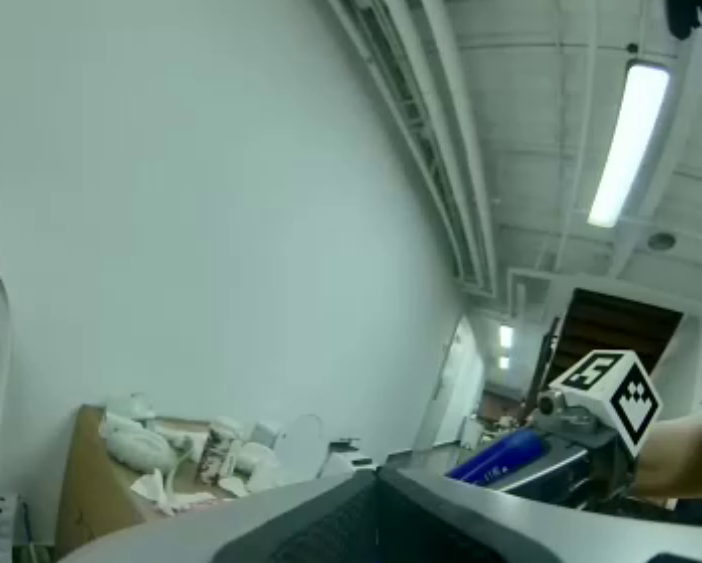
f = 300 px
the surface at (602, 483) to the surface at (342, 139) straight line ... 64.4 inches.
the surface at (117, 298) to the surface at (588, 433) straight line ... 42.6 inches.
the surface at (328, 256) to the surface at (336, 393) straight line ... 34.4 inches.
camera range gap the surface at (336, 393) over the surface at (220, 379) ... 27.8 inches.
